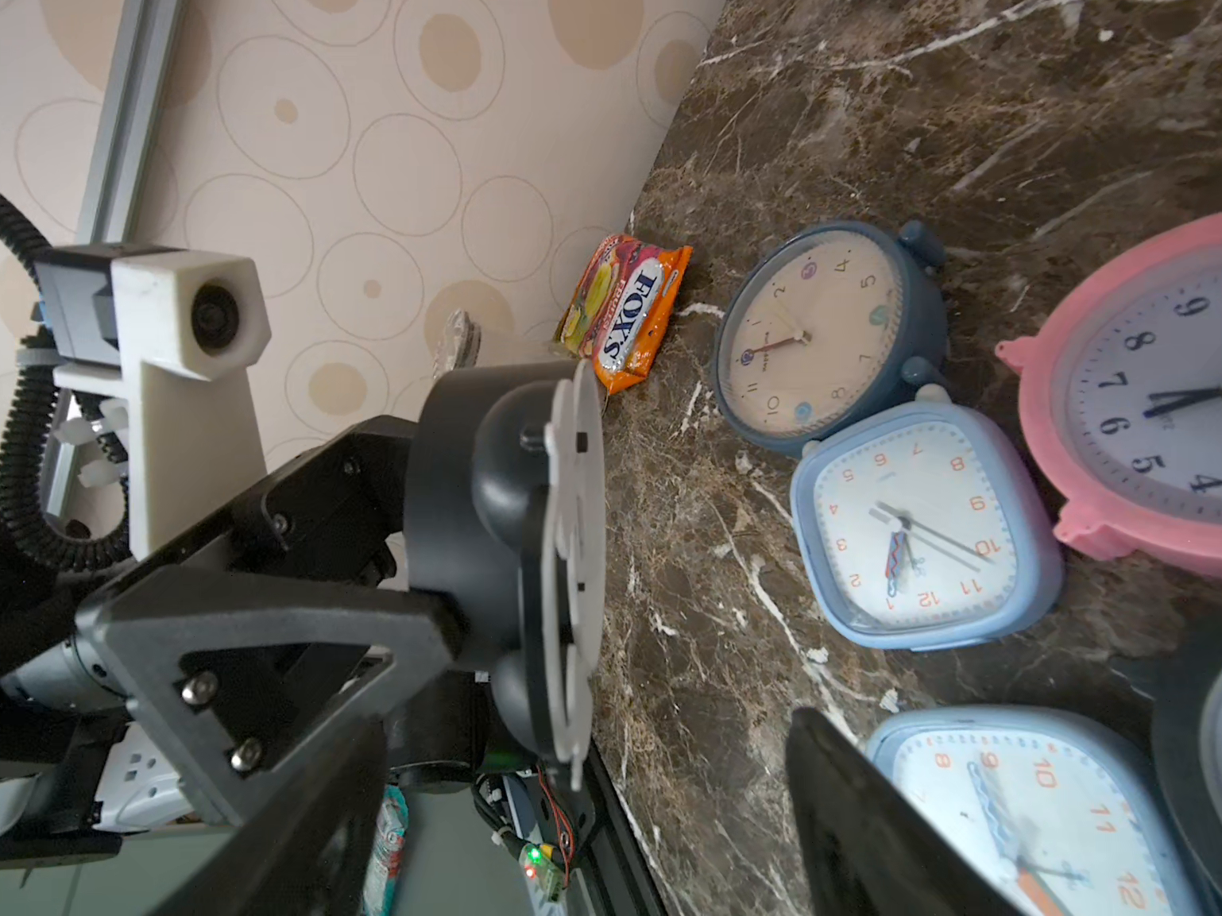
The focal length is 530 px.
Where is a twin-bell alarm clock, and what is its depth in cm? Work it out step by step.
Position in the image: (1181, 368)
Edge pixels: (1172, 230), (1172, 562)
Apparent span = 562 - 230 = 332 px
Actual span ≈ 10.3 cm
Distance from the camera = focal length · actual span / apparent span = 530 · 10.3 / 332 = 16.4 cm
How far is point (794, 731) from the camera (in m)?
0.092
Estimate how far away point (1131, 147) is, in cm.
22.7
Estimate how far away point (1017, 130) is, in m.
0.267
